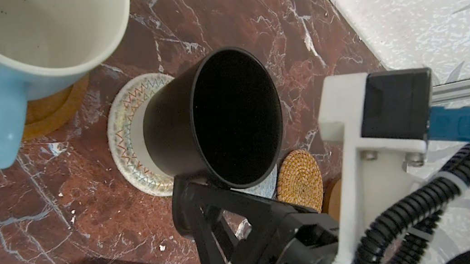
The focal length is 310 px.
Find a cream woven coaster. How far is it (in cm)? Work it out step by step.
Location: (122, 127)
Endpoints: (140, 75), (140, 190)
Apparent span = 190 - 75 = 115 px
Actual span: about 9.6 cm
Depth = focal length * actual span / apparent span = 310 * 9.6 / 115 = 25.9 cm
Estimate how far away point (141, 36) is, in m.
0.284
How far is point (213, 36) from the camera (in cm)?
34.2
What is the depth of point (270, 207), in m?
0.157
